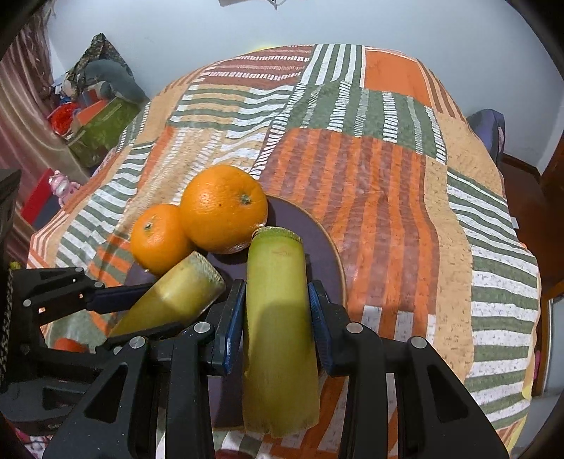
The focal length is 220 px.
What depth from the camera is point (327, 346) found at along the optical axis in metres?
0.072

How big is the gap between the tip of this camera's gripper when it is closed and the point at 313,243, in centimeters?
4.5

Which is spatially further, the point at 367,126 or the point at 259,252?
the point at 367,126

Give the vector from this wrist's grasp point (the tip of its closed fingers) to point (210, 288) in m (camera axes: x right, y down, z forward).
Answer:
(-0.045, 0.001, 0.011)

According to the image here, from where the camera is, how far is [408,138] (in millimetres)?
200

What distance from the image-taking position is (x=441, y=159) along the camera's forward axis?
0.190 meters

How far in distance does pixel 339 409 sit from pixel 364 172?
0.666 ft

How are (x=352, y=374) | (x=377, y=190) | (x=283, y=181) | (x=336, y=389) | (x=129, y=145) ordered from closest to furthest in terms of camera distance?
(x=352, y=374) < (x=336, y=389) < (x=377, y=190) < (x=283, y=181) < (x=129, y=145)

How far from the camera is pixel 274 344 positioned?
83 millimetres

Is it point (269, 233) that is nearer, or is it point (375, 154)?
point (269, 233)

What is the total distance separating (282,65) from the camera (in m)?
0.315

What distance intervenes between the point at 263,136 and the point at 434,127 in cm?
23.0

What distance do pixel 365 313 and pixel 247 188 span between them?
0.119 metres

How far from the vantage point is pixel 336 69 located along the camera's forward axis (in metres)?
0.283

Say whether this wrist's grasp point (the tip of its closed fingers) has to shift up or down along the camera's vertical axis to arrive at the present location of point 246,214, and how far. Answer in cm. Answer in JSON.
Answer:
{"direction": "up", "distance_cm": 5.0}

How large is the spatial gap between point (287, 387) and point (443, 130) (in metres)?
0.329

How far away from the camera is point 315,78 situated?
28.0 cm

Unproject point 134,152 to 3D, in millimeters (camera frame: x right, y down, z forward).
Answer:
(-275, -158, 336)

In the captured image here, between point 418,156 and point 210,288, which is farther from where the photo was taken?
point 418,156

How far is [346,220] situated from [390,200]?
0.056 metres

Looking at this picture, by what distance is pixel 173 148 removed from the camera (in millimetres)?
285

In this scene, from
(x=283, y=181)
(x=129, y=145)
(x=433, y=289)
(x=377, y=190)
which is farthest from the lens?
(x=129, y=145)

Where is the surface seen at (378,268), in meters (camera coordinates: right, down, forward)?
(0.073, 0.024, 0.142)

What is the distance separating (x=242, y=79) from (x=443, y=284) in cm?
40.1

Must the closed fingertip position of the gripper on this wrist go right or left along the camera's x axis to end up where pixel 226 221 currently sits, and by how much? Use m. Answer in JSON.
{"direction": "left", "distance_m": 0.034}

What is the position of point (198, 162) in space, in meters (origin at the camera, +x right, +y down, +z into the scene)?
(-0.103, -0.095, 0.267)

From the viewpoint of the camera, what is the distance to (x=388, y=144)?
0.662 ft
